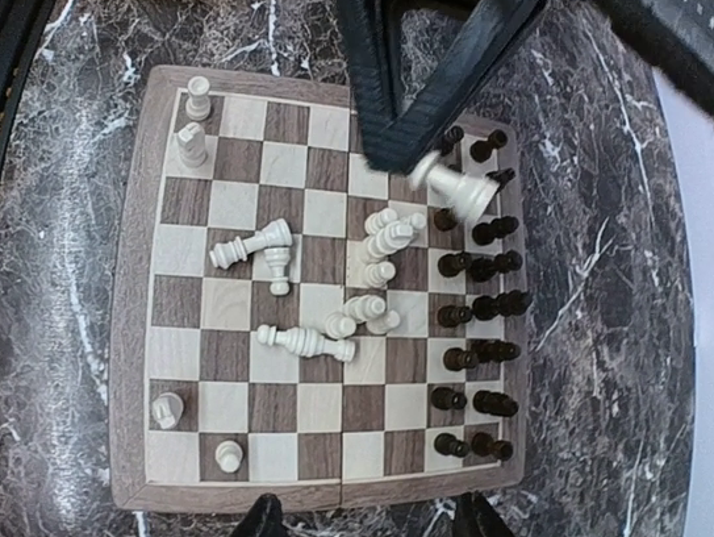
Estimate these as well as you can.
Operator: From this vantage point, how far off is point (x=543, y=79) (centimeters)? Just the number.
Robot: 41.8
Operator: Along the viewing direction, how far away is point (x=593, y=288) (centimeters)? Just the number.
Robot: 39.1
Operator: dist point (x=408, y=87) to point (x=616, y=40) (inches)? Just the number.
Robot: 14.7
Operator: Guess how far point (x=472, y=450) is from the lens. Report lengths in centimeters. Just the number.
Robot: 29.2
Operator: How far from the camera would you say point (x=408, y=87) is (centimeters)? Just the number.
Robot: 35.9
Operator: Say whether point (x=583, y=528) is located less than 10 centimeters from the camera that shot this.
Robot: no
